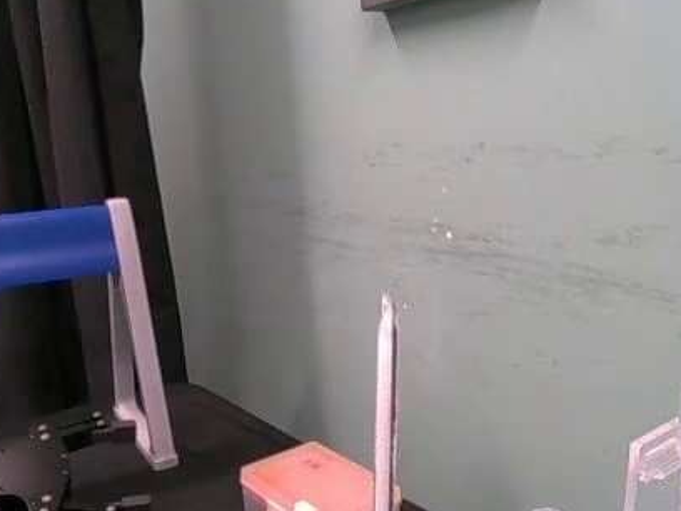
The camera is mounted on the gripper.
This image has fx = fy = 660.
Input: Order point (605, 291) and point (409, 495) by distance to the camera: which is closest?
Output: point (605, 291)
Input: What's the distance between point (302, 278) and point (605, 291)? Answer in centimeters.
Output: 55
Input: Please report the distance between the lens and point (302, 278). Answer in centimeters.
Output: 114
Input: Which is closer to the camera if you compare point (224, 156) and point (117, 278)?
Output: point (117, 278)
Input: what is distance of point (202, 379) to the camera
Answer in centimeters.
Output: 151
